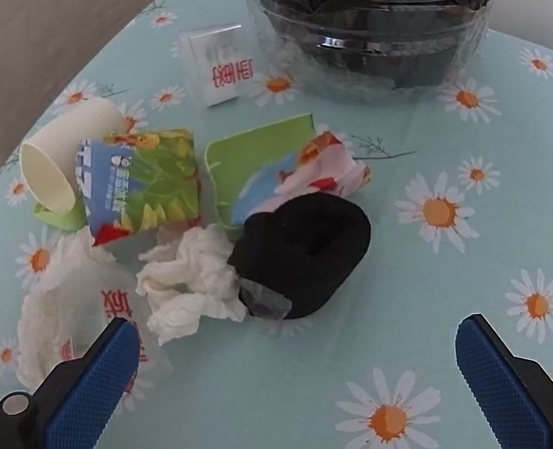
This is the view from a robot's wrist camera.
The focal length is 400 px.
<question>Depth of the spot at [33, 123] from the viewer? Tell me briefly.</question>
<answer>Approximately 59.8 cm.</answer>
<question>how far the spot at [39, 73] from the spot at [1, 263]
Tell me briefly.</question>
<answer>My estimate is 43.2 cm.</answer>
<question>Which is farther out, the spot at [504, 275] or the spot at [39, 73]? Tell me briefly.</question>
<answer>The spot at [39, 73] is deeper.</answer>
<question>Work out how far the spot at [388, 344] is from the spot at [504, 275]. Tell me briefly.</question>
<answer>Somewhere around 9.9 cm.</answer>
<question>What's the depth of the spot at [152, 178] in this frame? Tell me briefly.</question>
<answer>25.1 cm, roughly.</answer>
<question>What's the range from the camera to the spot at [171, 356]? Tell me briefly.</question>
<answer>25.2 cm, roughly.</answer>
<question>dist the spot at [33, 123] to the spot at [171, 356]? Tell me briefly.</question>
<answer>Roughly 57.1 cm in a straight line.</answer>
